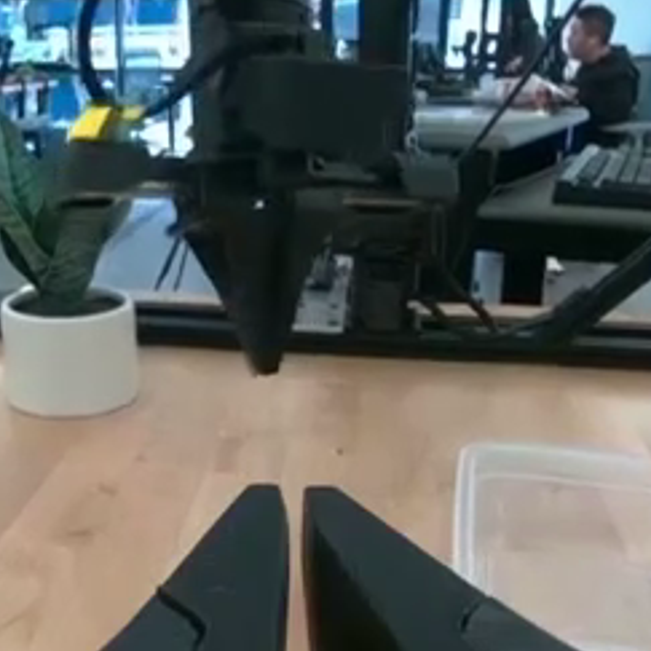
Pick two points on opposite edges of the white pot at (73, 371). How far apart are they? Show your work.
Real size ≈ 9.3 cm
Edge pixels: (4, 352), (137, 352)
Size in the image = 137 - 4 = 133 px
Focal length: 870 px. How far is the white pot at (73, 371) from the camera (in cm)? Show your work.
Distance from the camera = focal length × real size / size in the image = 870 × 9.3 / 133 = 60.8 cm
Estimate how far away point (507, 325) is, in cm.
72.8
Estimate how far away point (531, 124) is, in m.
1.19
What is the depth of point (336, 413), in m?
0.61
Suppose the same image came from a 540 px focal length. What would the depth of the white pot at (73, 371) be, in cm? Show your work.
Distance from the camera = focal length × real size / size in the image = 540 × 9.3 / 133 = 37.8 cm
